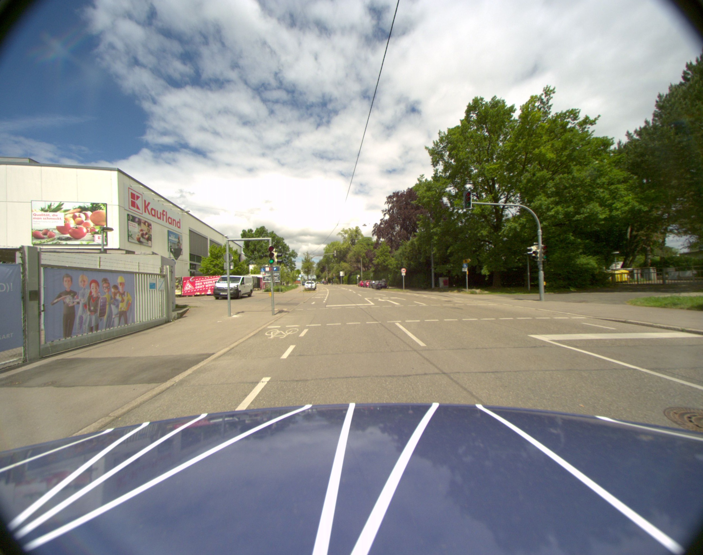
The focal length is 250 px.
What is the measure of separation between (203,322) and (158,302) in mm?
1804

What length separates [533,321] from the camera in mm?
9159

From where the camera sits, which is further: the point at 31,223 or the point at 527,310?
the point at 31,223

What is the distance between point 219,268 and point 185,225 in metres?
8.96

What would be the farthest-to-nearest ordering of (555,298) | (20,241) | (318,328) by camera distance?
(20,241)
(555,298)
(318,328)

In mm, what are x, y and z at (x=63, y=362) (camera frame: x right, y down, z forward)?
(-6489, 1836, 5537)

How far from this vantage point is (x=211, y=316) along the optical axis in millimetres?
12256

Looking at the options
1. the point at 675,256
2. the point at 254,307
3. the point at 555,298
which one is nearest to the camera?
the point at 254,307

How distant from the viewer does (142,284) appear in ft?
28.9

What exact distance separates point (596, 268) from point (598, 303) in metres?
15.6

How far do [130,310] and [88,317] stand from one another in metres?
1.64

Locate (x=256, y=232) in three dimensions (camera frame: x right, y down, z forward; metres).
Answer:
(-27.18, -13.63, 69.95)

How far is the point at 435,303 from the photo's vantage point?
627 inches

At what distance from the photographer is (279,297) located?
77.1 feet

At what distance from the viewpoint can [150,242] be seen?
25652 millimetres

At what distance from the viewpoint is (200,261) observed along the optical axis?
3219 centimetres

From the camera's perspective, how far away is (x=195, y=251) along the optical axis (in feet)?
120

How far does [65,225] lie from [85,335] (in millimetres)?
22803

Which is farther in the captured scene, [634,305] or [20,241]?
[20,241]

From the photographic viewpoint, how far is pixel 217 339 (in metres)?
7.44

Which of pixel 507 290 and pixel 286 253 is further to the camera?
pixel 286 253

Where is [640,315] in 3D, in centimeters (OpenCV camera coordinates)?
(1085, 131, 931)

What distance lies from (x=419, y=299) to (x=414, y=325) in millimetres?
11167
